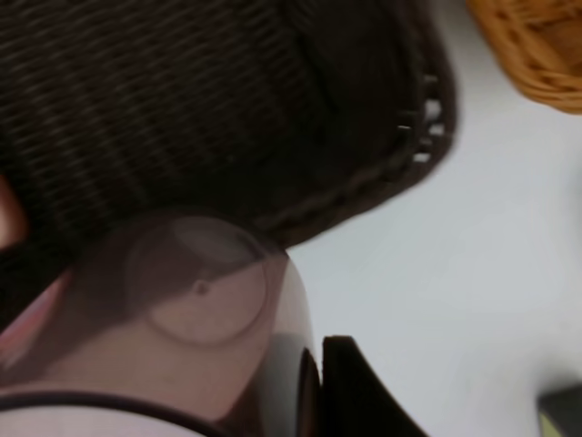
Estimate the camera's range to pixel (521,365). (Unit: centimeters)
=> 29.3cm
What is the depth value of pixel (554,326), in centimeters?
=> 29.0cm
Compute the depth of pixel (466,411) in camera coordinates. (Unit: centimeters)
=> 29.7cm
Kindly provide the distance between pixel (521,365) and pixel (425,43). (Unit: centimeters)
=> 18.7cm
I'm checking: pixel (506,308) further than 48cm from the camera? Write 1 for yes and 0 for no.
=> 0
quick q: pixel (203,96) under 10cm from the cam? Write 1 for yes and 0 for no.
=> 0
